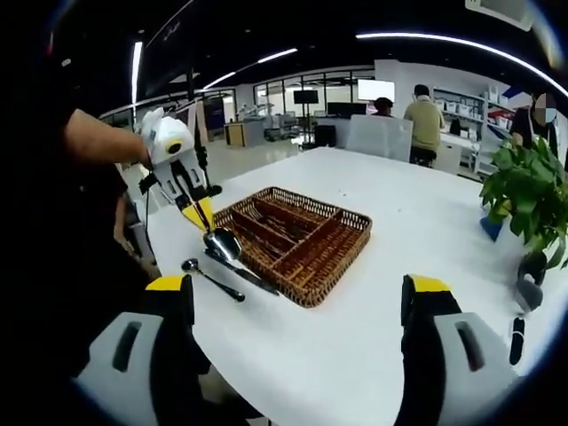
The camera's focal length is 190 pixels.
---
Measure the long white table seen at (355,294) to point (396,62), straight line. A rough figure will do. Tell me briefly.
About 557 centimeters.

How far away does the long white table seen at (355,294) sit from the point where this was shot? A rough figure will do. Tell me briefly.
The depth is 29 centimeters.

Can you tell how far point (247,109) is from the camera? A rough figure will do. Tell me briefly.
About 531 centimeters.

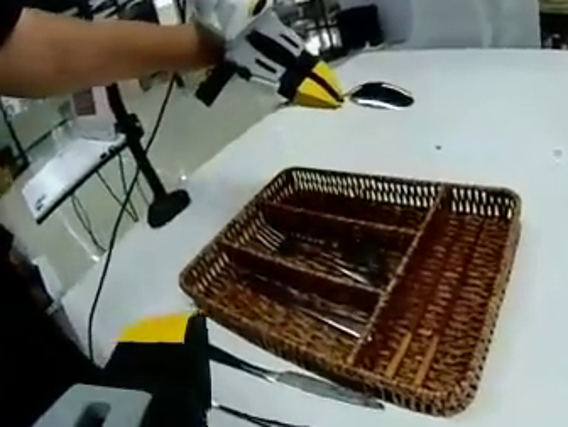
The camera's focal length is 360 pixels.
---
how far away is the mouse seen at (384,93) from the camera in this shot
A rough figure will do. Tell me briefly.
Somewhere near 32 centimeters.

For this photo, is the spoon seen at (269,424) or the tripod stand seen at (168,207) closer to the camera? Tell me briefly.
The spoon is nearer.

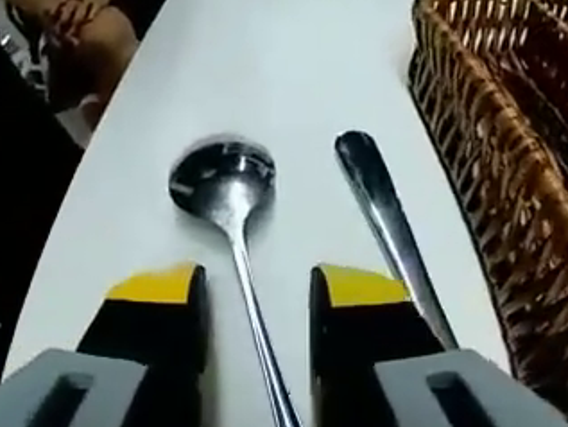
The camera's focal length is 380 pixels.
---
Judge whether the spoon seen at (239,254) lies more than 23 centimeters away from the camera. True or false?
false

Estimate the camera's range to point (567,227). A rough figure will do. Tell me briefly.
Its depth is about 8 centimeters.

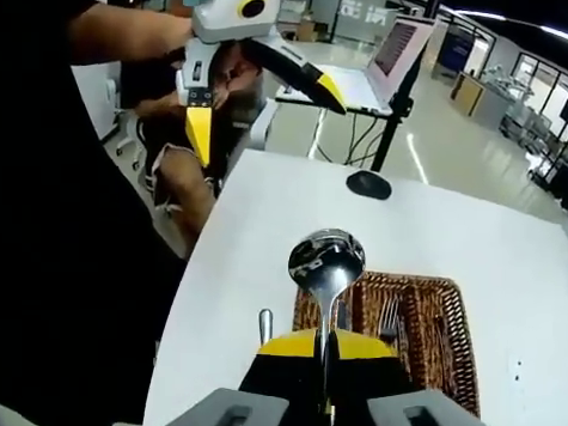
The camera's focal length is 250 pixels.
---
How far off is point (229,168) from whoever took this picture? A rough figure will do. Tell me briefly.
Depth: 90 centimeters.

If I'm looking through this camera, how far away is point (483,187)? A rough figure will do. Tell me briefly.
It's roughly 204 centimeters from the lens.

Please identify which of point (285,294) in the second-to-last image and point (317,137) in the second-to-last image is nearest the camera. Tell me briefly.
Point (285,294) in the second-to-last image, it seems.

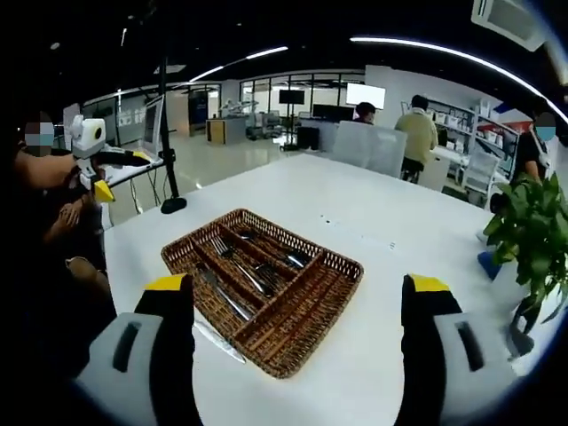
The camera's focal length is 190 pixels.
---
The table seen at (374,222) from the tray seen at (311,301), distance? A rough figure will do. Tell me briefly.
About 34 centimeters apart.

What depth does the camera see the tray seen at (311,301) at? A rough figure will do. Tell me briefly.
That's 30 centimeters.

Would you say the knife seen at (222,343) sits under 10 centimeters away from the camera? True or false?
false

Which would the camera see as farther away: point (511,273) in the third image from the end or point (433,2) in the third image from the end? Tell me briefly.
Point (433,2) in the third image from the end, I'd say.

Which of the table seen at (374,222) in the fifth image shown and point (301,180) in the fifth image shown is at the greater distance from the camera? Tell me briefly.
Point (301,180) in the fifth image shown is further.

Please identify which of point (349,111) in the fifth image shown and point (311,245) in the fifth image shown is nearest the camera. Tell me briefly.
Point (311,245) in the fifth image shown, it seems.

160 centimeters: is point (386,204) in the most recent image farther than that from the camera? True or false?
false

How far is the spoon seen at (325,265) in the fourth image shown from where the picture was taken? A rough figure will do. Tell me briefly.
I'd estimate 14 centimeters.

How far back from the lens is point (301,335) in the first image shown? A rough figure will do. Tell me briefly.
Roughly 23 centimeters from the viewpoint.

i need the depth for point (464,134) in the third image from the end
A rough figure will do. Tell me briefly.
About 14 centimeters.

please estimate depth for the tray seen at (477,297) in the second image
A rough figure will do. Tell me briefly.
Close to 31 centimeters.

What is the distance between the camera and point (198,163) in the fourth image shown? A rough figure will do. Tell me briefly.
Looks like 70 centimeters.

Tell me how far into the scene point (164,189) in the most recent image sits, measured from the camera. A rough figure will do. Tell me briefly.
I'd say 228 centimeters.

